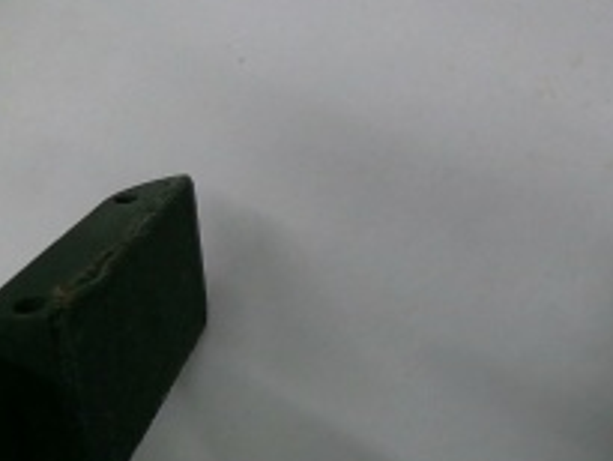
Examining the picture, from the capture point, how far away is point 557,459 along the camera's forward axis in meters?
0.090

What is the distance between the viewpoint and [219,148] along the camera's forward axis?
0.118m

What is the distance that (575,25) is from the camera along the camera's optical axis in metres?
0.118

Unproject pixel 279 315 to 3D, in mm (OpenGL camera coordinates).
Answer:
(-4, -13, -105)

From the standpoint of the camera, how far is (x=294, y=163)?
11.5 cm

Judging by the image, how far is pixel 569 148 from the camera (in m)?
0.109

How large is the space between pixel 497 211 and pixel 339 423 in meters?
0.042

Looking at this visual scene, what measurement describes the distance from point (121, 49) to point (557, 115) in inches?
3.30

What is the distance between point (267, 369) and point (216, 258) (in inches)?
0.82

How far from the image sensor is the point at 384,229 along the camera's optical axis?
10.8cm

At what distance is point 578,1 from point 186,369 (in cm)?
9.9

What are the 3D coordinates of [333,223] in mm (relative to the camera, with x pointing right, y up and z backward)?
(5, 1, -109)

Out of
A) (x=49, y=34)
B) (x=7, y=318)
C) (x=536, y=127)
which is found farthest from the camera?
(x=49, y=34)

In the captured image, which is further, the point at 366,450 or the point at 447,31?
the point at 447,31

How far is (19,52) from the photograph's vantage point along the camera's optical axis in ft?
0.437

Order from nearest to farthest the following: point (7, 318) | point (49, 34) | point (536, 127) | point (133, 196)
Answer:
1. point (7, 318)
2. point (133, 196)
3. point (536, 127)
4. point (49, 34)

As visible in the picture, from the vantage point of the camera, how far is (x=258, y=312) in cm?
10.5

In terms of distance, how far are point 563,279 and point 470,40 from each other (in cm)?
5.0

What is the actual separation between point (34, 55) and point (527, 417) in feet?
0.366

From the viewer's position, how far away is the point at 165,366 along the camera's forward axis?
0.085 meters

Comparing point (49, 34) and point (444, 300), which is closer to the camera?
point (444, 300)

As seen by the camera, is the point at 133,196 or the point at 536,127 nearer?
the point at 133,196

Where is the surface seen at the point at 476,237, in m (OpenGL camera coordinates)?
(0.028, -0.001, -0.104)
